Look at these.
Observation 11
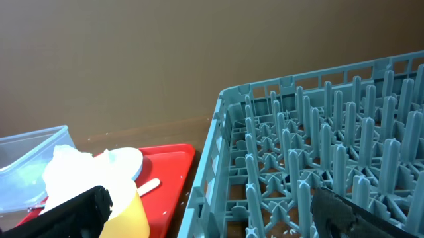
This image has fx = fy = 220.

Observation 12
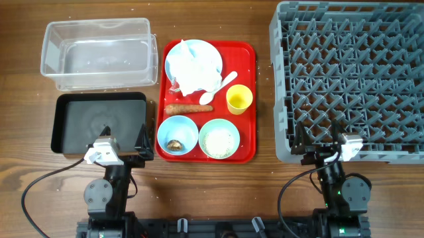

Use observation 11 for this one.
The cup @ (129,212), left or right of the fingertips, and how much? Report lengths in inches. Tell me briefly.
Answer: 3.8 inches to the left to line up with the cup @ (129,212).
